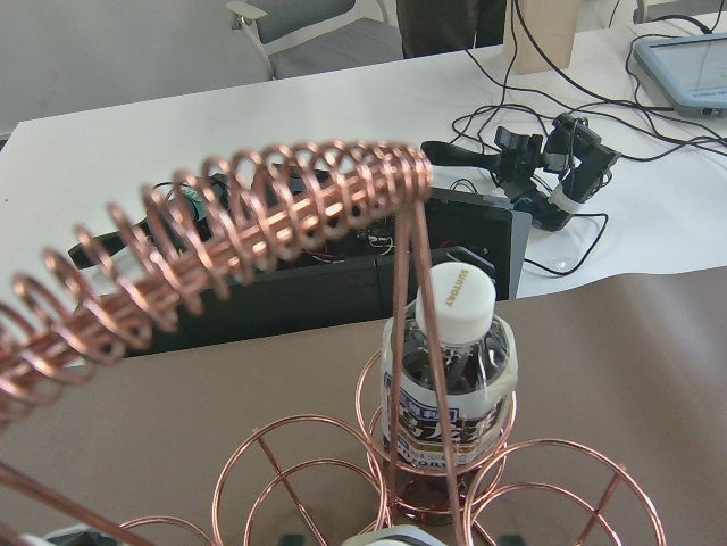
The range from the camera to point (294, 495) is 14.1 inches.
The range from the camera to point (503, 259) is 19.7 inches.
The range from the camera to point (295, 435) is 16.0 inches.
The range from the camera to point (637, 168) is 28.9 inches.
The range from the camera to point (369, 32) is 73.0 inches.
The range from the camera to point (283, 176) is 3.5 inches.
